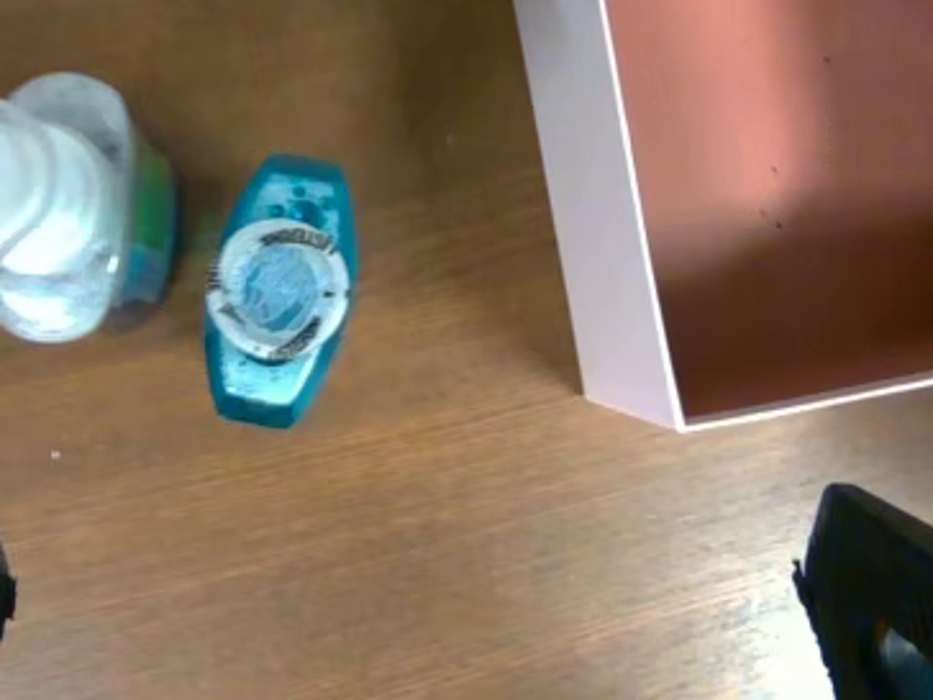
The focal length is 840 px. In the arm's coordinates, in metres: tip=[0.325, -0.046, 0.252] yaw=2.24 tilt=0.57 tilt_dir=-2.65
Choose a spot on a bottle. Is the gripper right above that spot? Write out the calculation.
Bottle: at (32, 185)
Spot straight below the gripper: (338, 384)
Gap right in the picture ≈ -0.076 m
Gap up in the picture ≈ 0.055 m
Picture right, in the arm's axes = (cos(yaw), sin(yaw)) = (cos(2.24), sin(2.24)) = (-0.620, 0.784)
Picture up, in the arm's axes = (-sin(yaw), cos(yaw)) = (-0.784, -0.620)
Move = gap right · picture right + gap up · picture up = -0.076 · (-0.620, 0.784) + 0.055 · (-0.784, -0.620) = (0.004, -0.094) m
Goal = tip + move = (0.325, -0.046) + (0.004, -0.094) = (0.329, -0.140) m
Length of the move = √(0.004² + (-0.094)²) = 0.094 m
Lined up (within 0.02 m)? 0.094 ≥ 0.02, so no
